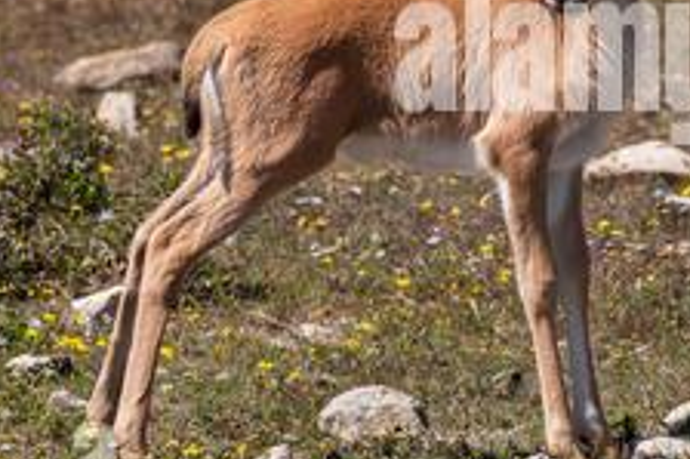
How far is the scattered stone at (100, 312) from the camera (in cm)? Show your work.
Opposite edges: (69, 310), (125, 288)
Real span ≈ 29.2 cm
Apparent span = √((125 − 69)² + (310 − 288)²) = 60 px
Focal length ≈ 2390 px
Distance from the camera = focal length × real span / apparent span = 2390 × 29.2 / 60 = 1163.1 cm
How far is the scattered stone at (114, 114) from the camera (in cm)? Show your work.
Opposite edges: (125, 90), (125, 137)
Real span ≈ 29.6 cm
Apparent span = 137 − 90 = 47 px
Distance from the camera = focal length × real span / apparent span = 2390 × 29.6 / 47 = 1505.2 cm
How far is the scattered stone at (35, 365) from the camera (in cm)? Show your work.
Opposite edges: (6, 364), (72, 365)
Real span ≈ 30.5 cm
Apparent span = √((72 − 6)² + (365 − 364)²) = 66 px
Distance from the camera = focal length × real span / apparent span = 2390 × 30.5 / 66 = 1104.5 cm
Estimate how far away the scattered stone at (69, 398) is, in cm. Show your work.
Opposite edges: (49, 393), (85, 408)
Real span ≈ 17.0 cm
Apparent span = √((85 − 49)² + (408 − 393)²) = 39 px
Distance from the camera = focal length × real span / apparent span = 2390 × 17.0 / 39 = 1041.8 cm
